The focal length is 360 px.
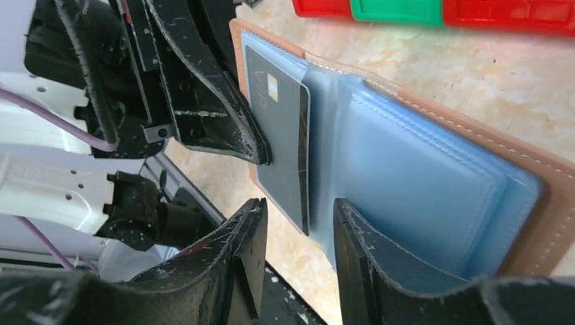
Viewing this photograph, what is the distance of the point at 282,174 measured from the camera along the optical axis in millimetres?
179

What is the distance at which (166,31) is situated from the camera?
20.0 cm

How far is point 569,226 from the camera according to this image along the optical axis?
82mm

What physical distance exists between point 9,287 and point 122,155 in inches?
13.24

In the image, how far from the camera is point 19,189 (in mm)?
393

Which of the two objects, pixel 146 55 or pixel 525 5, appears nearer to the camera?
pixel 146 55

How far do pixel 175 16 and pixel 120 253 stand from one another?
0.66 meters

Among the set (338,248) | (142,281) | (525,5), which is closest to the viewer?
(142,281)

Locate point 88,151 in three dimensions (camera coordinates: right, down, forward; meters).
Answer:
(-0.182, -0.010, 0.335)

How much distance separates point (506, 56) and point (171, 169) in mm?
582

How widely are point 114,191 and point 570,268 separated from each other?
47.2cm

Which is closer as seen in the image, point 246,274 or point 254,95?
point 246,274

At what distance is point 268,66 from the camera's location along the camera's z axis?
150 millimetres

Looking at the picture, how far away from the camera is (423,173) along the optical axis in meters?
0.10

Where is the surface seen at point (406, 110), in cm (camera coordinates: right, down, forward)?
(3.6, -1.6, 10.6)

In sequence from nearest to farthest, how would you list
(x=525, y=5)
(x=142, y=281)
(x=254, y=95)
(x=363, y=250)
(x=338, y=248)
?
(x=142, y=281) < (x=363, y=250) < (x=338, y=248) < (x=254, y=95) < (x=525, y=5)

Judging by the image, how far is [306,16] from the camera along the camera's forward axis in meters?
0.50

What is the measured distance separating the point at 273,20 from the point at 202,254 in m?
0.58

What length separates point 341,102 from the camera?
0.13 m

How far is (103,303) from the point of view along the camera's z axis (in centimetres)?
3.6

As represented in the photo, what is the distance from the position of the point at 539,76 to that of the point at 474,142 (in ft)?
0.83

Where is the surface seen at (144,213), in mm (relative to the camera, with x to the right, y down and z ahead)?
(-183, 66, 470)

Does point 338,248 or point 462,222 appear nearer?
point 462,222
